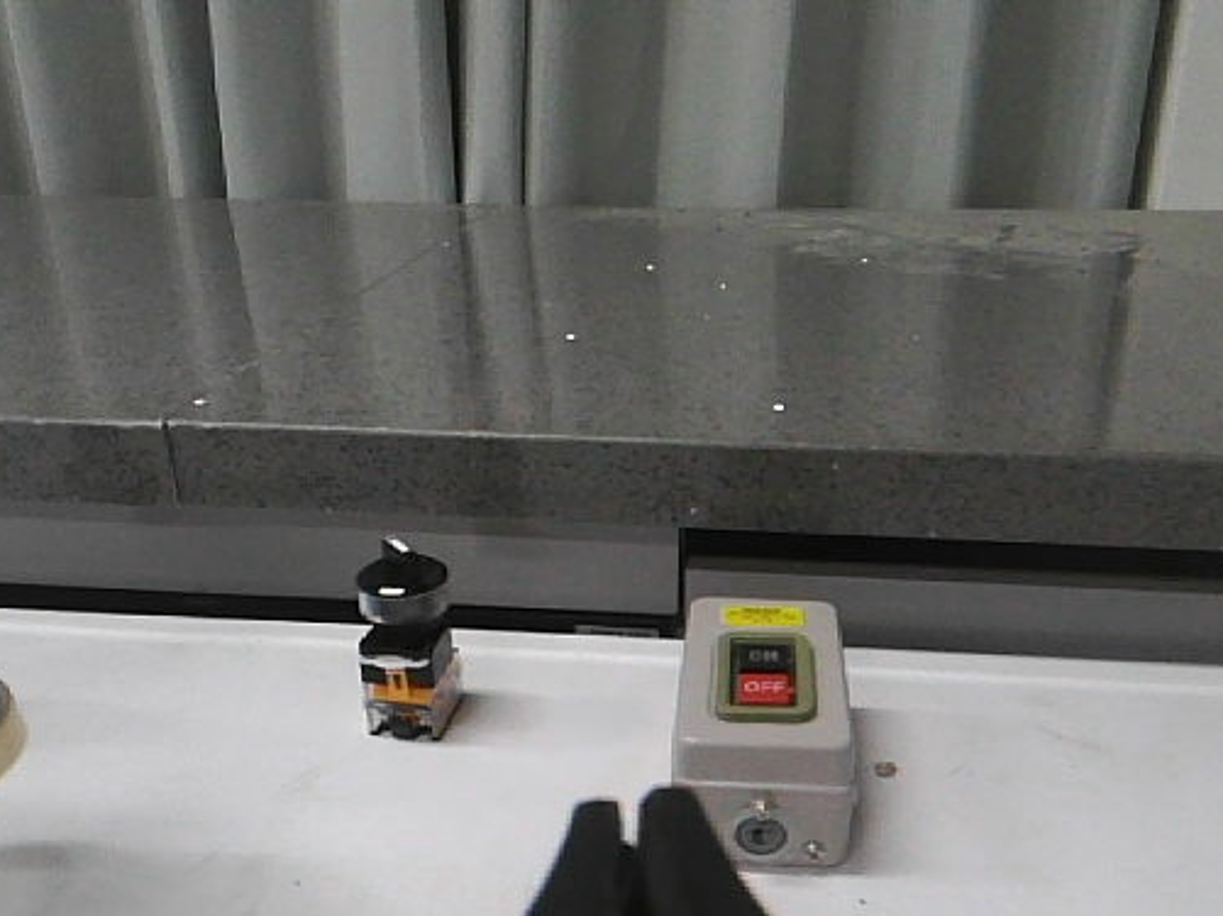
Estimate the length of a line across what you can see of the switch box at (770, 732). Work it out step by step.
Real span ≈ 5.6 cm
Edge pixels: (674, 732), (850, 732)
Span in pixels = 850 − 674 = 176 px
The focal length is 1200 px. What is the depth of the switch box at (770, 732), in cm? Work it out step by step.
Distance = focal length × real span / span in pixels = 1200 × 5.6 / 176 = 38.2 cm
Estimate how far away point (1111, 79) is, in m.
1.008
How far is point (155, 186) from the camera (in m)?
1.153
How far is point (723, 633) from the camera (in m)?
0.437
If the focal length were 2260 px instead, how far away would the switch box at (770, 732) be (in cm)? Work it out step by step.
Distance = focal length × real span / span in pixels = 2260 × 5.6 / 176 = 71.9 cm
